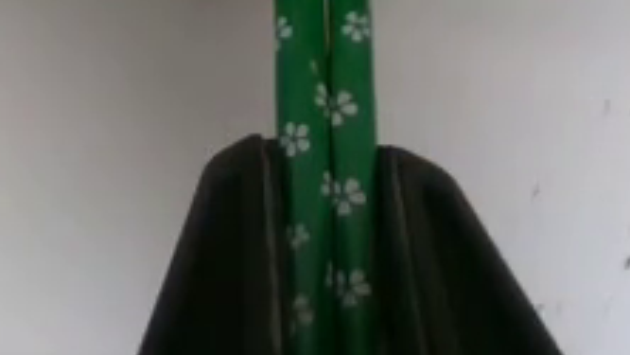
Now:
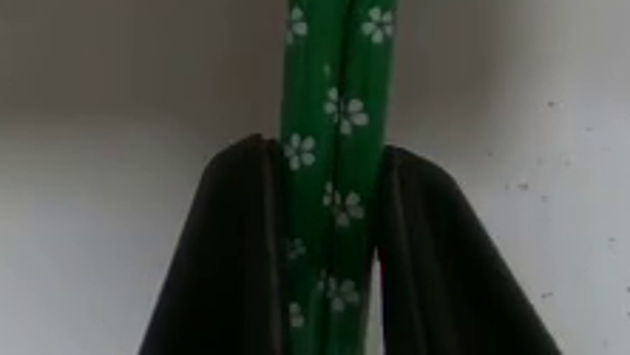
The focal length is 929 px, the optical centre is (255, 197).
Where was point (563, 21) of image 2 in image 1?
[434, 106]
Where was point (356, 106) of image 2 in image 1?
moved
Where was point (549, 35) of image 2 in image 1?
[426, 115]
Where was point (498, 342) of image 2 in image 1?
on the gripper
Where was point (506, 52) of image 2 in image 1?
[401, 126]
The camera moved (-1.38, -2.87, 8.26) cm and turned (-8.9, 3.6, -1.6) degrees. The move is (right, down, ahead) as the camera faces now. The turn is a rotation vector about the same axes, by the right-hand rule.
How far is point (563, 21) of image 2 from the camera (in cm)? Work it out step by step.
Match in image 1: (434, 106)
Lens distortion: small
Without the rotation = (434, 106) rotated by (8.9, -3.6, 1.6) degrees = (383, -37)
Disparity in x = 383 - 563 = -180 px
Pixels from centre = 383 - 255 = 128 px
Depth = (focal length · move right - pixels from centre · move ahead) / disparity = (929 · (-1.38) - 128 · 8.26) / (-180) = (-1282.02 - 1057.28) / (-180) = -2339.3 / (-180) = 13.0 cm
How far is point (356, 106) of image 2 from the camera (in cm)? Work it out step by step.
Match in image 1: it moved, so can't triangulate
Estimated depth ≈ 11.3 cm
